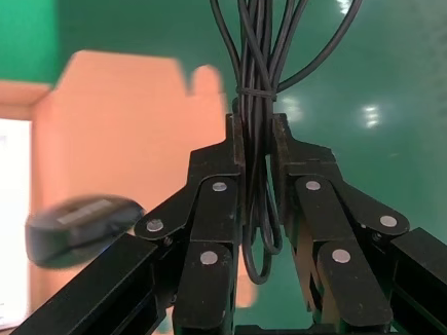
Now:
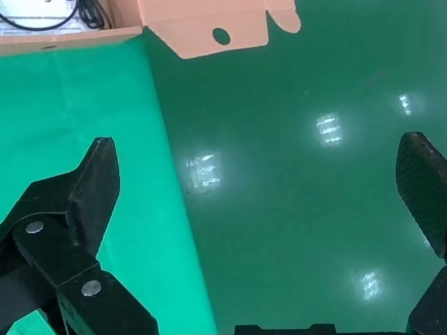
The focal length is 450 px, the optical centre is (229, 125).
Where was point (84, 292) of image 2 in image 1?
on the gripper
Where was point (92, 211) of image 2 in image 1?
on the gripper
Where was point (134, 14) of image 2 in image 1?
hidden
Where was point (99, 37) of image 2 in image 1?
out of view
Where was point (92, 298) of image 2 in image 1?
on the gripper
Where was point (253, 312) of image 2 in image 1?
out of view
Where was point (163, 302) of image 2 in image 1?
out of view
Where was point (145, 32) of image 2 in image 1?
hidden
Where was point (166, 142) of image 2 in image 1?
out of view
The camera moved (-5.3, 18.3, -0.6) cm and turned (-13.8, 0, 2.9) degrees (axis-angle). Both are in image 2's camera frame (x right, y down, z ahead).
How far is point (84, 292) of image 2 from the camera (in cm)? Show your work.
In image 1: it moves with the camera, so can't triangulate
Depth ≈ 8.2 cm
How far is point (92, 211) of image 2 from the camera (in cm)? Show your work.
In image 1: it moves with the camera, so can't triangulate
Depth ≈ 12.1 cm
